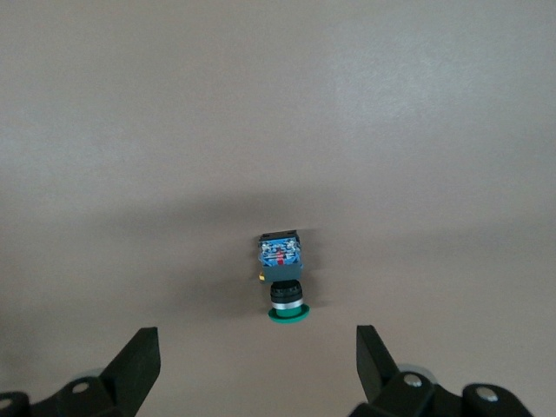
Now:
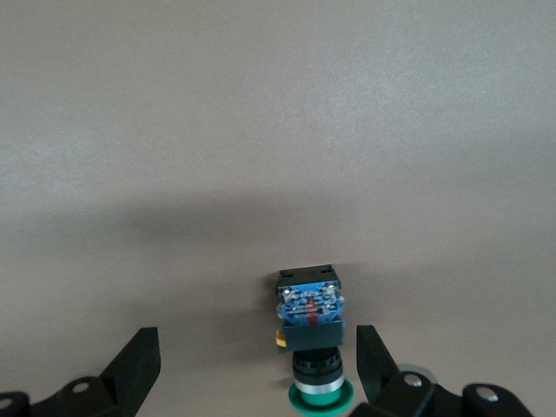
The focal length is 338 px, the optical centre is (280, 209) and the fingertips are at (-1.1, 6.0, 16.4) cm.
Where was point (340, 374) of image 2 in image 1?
[301, 297]
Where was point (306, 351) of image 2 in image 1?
[277, 282]
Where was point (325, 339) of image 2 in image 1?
[289, 274]
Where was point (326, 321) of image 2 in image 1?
[289, 263]
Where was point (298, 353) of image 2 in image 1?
[273, 284]
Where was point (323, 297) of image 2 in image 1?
[286, 248]
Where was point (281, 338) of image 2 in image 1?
[261, 274]
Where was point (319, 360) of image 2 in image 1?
[285, 288]
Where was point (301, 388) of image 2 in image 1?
[275, 307]
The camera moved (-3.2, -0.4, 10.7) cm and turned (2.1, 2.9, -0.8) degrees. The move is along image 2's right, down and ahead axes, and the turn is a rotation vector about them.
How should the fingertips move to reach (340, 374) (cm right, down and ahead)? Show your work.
In image 1: (301, 297)
Lens distortion: small
Without the rotation = (301, 297) rotated by (-2.1, -2.9, 0.8) degrees = (283, 310)
Parallax in y = 310 − 374 = -64 px
Pixels from centre = 310 − 209 = 101 px
Depth = (focal length × move down − pixels from centre × move ahead) ÷ parallax = (338 × (-0.4) − 101 × 10.7) ÷ (-64) = (-135.2 − 1080.7) ÷ (-64) = -1215.9 ÷ (-64) = 19.0 cm
Right of the camera = (x − centre x) × depth ÷ focal length = (340 − 280) × 19.0 ÷ 338 = 3.4 cm
Down from the camera = (y − centre y) × depth ÷ focal length = (374 − 209) × 19.0 ÷ 338 = 9.3 cm
From the fingertips = (right, down, depth) − fingertips = (3.4, 9.3, 19.0) − (-1.1, 6.0, 16.4) = (4.5, 3.3, 2.6) cm
Between the fingers? no
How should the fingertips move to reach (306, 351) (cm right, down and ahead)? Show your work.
In image 1: (277, 282)
Lens distortion: small
Without the rotation = (277, 282) rotated by (-2.1, -2.9, 0.8) degrees = (259, 295)
Parallax in y = 295 − 351 = -56 px
Pixels from centre = 295 − 209 = 86 px
Depth = (focal length × move down − pixels from centre × move ahead) ÷ parallax = (338 × (-0.4) − 86 × 10.7) ÷ (-56) = (-135.2 − 920.2) ÷ (-56) = -1055.4 ÷ (-56) = 18.8 cm
Right of the camera = (x − centre x) × depth ÷ focal length = (306 − 280) × 18.8 ÷ 338 = 1.4 cm
Down from the camera = (y − centre y) × depth ÷ focal length = (351 − 209) × 18.8 ÷ 338 = 7.9 cm
From the fingertips = (right, down, depth) − fingertips = (1.4, 7.9, 18.8) − (-1.1, 6.0, 16.4) = (2.5, 1.9, 2.4) cm
Between the fingers? no
